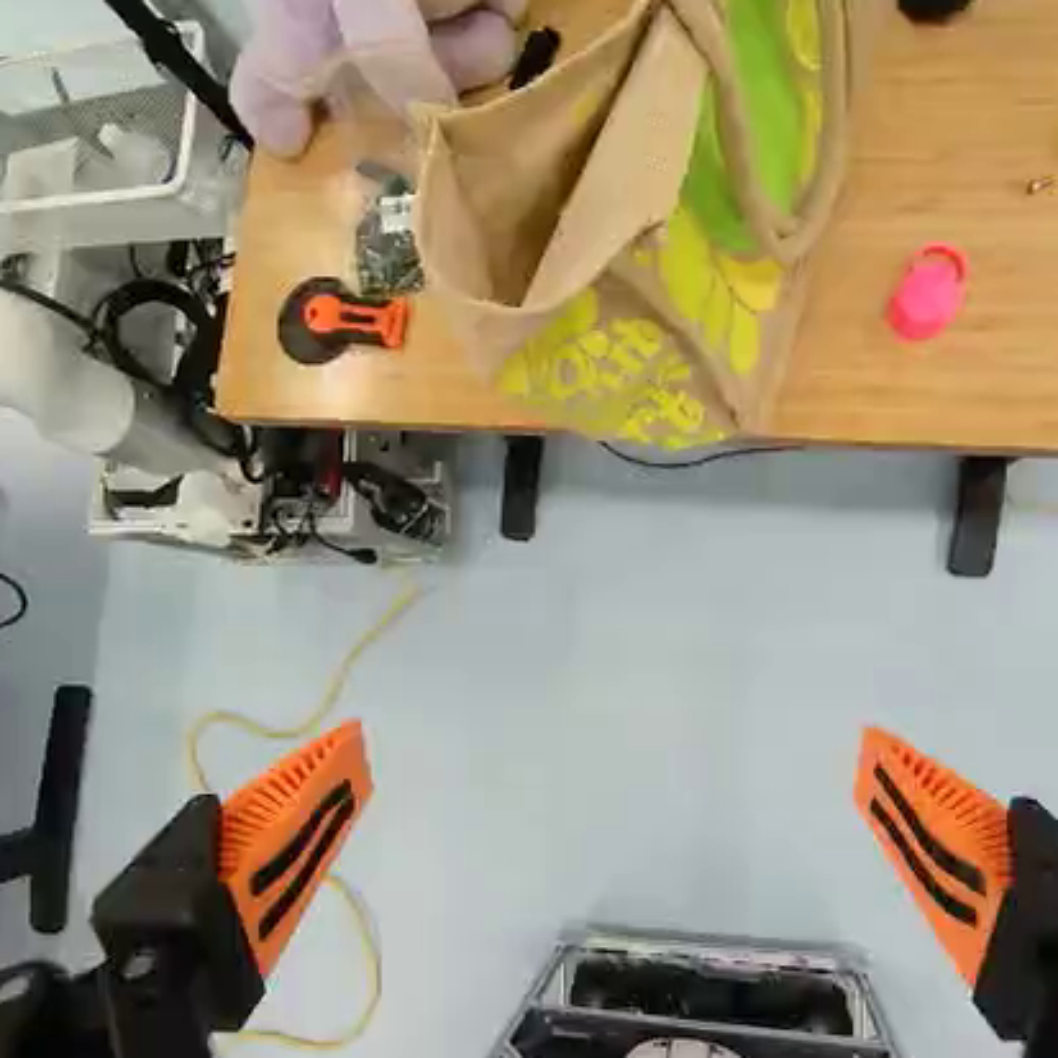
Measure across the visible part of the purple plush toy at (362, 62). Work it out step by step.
Real span ≈ 26.2 cm
Opposite edges: (239, 62), (513, 62)
Span in the image = 513 - 239 = 274 px
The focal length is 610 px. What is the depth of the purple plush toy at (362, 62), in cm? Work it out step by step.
Depth = focal length · real span / span in the image = 610 · 26.2 / 274 = 58.3 cm
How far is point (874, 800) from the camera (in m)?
0.169
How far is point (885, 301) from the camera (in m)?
0.519
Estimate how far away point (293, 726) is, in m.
1.392
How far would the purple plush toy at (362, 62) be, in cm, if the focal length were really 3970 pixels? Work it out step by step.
Depth = focal length · real span / span in the image = 3970 · 26.2 / 274 = 379.6 cm
